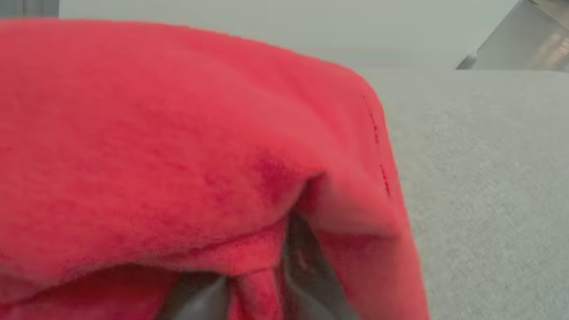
Q: distance from pixel (472, 3) to pixel (472, 250)?
a: 29.4 inches b: 46.3 inches
A: a
Q: Where along the depth axis is pixel (236, 1), counting from the camera?
a: 21.5 inches b: 10.0 inches c: 4.7 inches d: 2.2 inches
A: a
Q: Is it more than 10 inches from the camera to pixel (478, 300)?
a: Yes b: No
A: b
Q: Which one's nearer, pixel (472, 3) or pixel (180, 17)?
a: pixel (180, 17) b: pixel (472, 3)
A: a
Q: From this vantage point, how far off is pixel (459, 15)?
a: 33.4 inches b: 16.6 inches c: 8.3 inches d: 67.1 inches
A: a
Q: Guess how far pixel (556, 91) is from the lens.
a: 7.6 inches b: 21.6 inches c: 36.6 inches d: 12.8 inches
A: b
Q: What's the z-distance of pixel (472, 250) from the camera?
a: 9.5 inches b: 4.5 inches
A: a
Q: Q: distance between pixel (180, 17) and pixel (556, 91)?
a: 7.5 inches b: 30.9 inches c: 12.1 inches d: 19.3 inches
A: d
